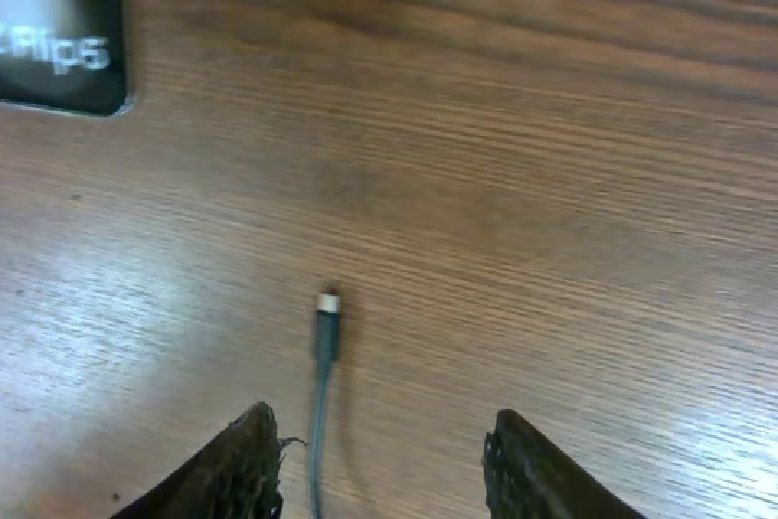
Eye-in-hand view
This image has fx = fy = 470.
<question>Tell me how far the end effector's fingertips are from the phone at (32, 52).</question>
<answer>Around 20.7 centimeters.</answer>
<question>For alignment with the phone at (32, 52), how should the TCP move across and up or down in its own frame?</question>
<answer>Left by 14.4 centimeters and up by 6.9 centimeters.</answer>
